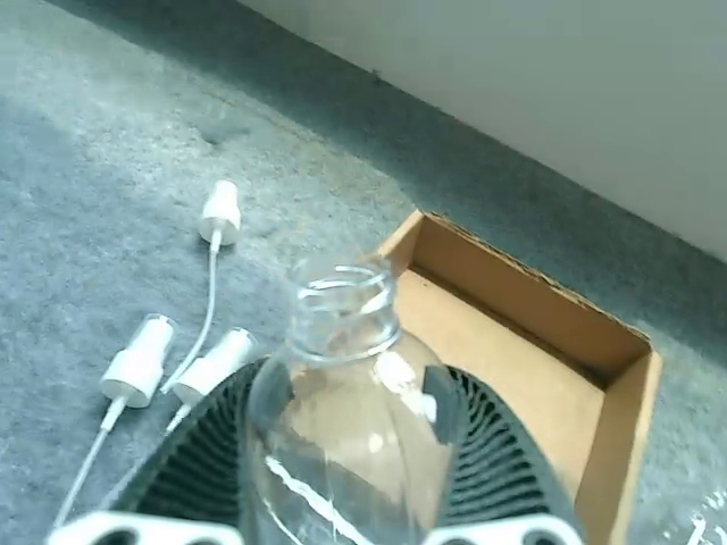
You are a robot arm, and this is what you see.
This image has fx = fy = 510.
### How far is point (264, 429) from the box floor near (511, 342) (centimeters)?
About 23.3 centimeters apart.

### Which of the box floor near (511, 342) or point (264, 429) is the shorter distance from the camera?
The closer one is point (264, 429).

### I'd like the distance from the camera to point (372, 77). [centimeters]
Looks like 47.0 centimeters.

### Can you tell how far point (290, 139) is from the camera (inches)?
15.3 inches or so.

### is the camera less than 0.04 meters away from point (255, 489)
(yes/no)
No.

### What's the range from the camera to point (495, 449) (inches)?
It's about 3.5 inches away.

